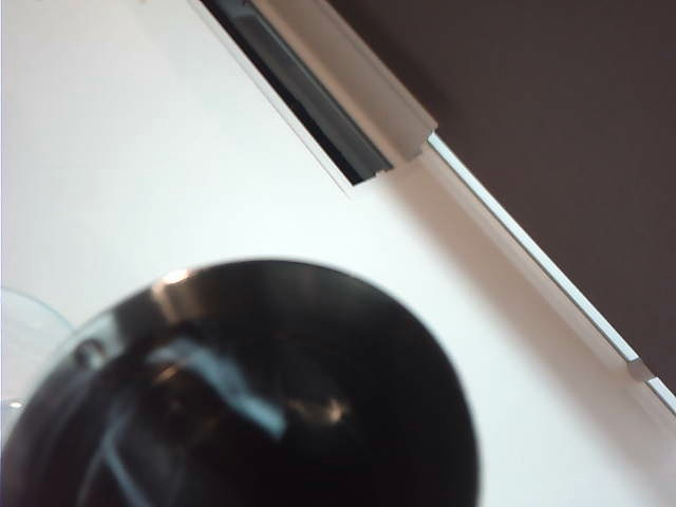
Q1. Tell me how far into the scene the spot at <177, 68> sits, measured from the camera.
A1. about 18.6in

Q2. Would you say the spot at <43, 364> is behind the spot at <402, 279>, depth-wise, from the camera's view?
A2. no

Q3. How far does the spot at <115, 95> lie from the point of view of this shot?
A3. about 16.7in

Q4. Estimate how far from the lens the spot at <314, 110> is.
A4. about 20.3in

